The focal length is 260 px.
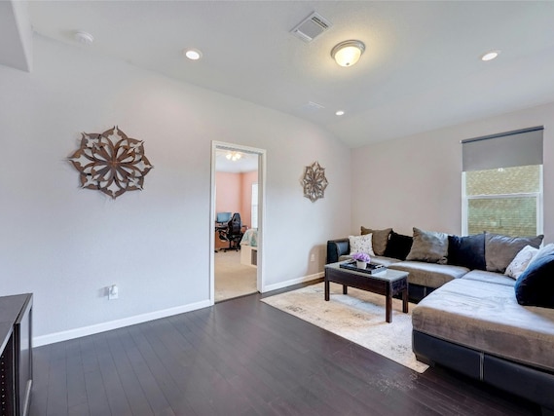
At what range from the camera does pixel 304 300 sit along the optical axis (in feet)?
11.8

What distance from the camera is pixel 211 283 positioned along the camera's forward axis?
3.53 m

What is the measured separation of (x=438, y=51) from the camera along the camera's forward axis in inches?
100

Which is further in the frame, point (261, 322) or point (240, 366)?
point (261, 322)

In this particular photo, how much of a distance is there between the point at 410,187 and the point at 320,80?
2539 mm

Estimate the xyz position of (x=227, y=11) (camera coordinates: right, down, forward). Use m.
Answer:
(-0.39, -1.57, 2.11)

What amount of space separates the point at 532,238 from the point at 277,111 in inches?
151

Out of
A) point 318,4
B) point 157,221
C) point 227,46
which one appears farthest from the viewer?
point 157,221

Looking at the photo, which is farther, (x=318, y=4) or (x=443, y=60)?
(x=443, y=60)

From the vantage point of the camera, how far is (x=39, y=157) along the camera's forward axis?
2520 millimetres

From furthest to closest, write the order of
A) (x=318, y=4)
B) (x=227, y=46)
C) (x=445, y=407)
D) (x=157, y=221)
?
(x=157, y=221) > (x=227, y=46) > (x=318, y=4) > (x=445, y=407)

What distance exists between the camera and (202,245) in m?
3.46

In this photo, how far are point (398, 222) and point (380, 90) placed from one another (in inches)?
93.6

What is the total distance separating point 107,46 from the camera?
2.63 m

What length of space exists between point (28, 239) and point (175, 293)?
1.50 m

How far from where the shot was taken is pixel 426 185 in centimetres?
430

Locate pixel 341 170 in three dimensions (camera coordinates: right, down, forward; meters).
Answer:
(1.33, -0.78, 5.33)

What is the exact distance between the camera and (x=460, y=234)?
3.92 metres

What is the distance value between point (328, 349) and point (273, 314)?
38.3 inches

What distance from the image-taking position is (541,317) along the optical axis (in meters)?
1.79

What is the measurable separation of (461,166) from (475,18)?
2362mm

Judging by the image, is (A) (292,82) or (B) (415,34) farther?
(A) (292,82)

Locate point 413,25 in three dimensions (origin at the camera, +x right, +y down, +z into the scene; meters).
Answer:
(1.17, -1.56, 2.20)
